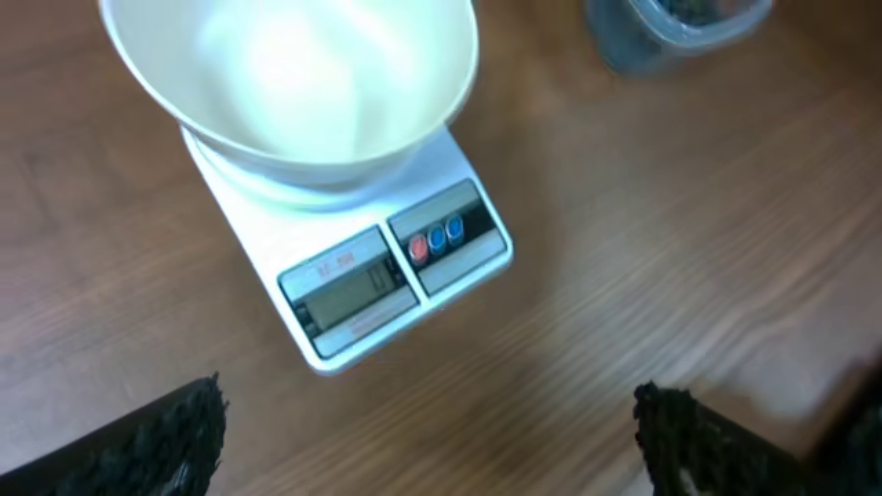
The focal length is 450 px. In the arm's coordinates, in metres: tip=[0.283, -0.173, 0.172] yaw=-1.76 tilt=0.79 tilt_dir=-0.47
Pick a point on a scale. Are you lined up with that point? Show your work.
Scale: at (368, 252)
Where the gripper would land, going straight down: (355, 393)
Gap right in the picture: about 0.000 m
Gap up in the picture: about 0.080 m
Picture right, in the arm's axes = (cos(yaw), sin(yaw)) = (cos(-1.76), sin(-1.76)) = (-0.188, -0.982)
Picture up, in the arm's axes = (-sin(yaw), cos(yaw)) = (0.982, -0.188)
Move = gap right * picture right + gap up * picture up = 0.000 * (-0.188, -0.982) + 0.080 * (0.982, -0.188) = (0.079, -0.015) m
Goal = tip + move = (0.283, -0.173) + (0.079, -0.015) = (0.362, -0.188) m
Distance to move = sqrt(0.079^2 + (-0.015)^2) = 0.080 m
Lined up (within 0.02 m)? 0.080 >= 0.02, so no
